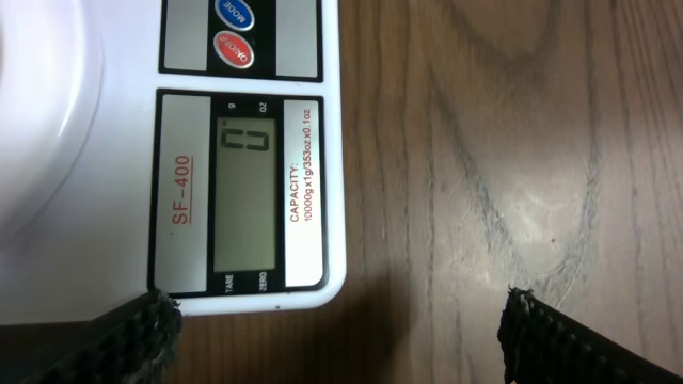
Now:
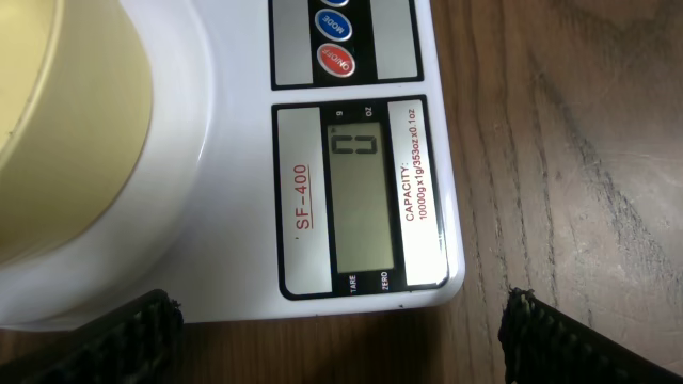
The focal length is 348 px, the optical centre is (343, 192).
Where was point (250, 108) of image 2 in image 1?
[132, 89]
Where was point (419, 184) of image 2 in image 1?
[308, 185]
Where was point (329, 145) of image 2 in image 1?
[217, 138]
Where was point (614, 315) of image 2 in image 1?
[478, 318]
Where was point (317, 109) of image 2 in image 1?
[208, 98]
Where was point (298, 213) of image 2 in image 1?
[175, 207]
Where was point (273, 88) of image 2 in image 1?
[161, 70]
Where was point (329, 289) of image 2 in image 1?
[203, 288]
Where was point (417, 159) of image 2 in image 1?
[308, 160]
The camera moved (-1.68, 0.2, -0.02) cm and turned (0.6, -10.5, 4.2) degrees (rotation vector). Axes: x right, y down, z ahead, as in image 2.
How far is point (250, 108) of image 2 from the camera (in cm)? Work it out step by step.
In image 1: (132, 89)
Lens distortion: small
Without the rotation = (132, 89) rotated by (-0.6, 10.5, -4.2) degrees = (206, 114)
Disparity in x = 206 - 250 = -44 px
Pixels from centre = 206 - 343 = -137 px
Depth = (focal length * move right - pixels from centre * move ahead) / disparity = (348 * (-1.68) - (-137) * (-0.02)) / (-44) = (-584.64 - 2.74) / (-44) = -587.38 / (-44) = 13.3 cm
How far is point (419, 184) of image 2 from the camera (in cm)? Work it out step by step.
In image 1: (308, 185)
Lens distortion: small
Without the rotation = (308, 185) rotated by (-0.6, 10.5, -4.2) degrees = (372, 189)
Disparity in x = 372 - 419 = -47 px
Pixels from centre = 372 - 343 = 29 px
Depth = (focal length * move right - pixels from centre * move ahead) / disparity = (348 * (-1.68) - 29 * (-0.02)) / (-47) = (-584.64 - (-0.58)) / (-47) = -584.06 / (-47) = 12.4 cm
